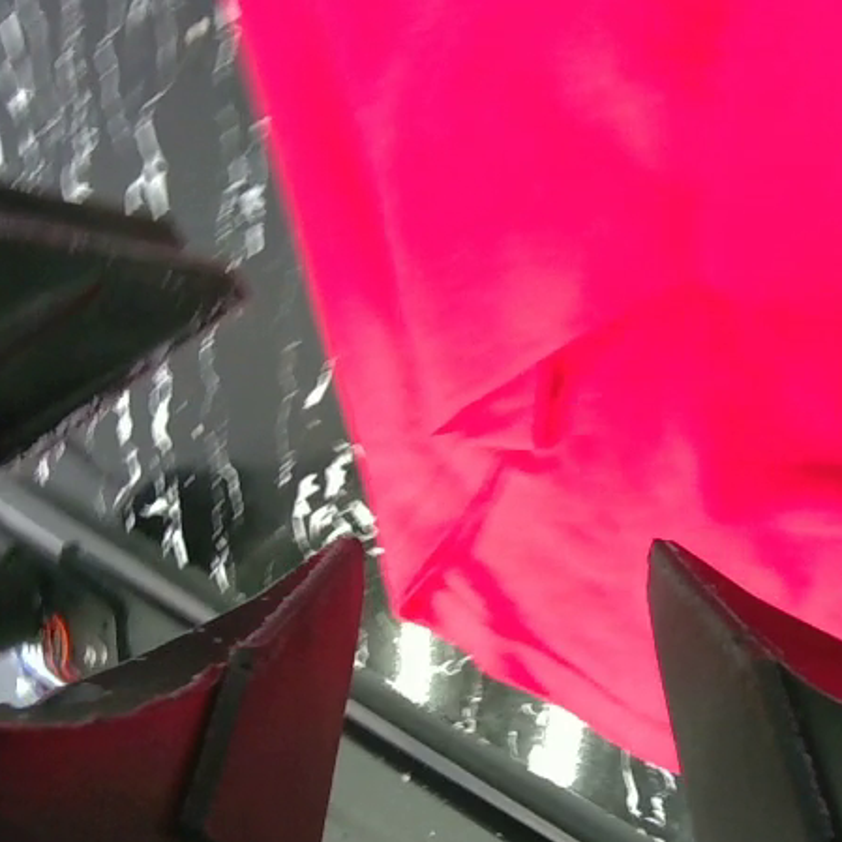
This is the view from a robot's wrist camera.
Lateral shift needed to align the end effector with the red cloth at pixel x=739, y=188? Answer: Right 0.05 metres
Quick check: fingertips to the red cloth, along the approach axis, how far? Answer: 0.07 metres
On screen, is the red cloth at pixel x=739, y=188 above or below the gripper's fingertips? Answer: Above
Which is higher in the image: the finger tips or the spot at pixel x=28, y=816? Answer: The finger tips
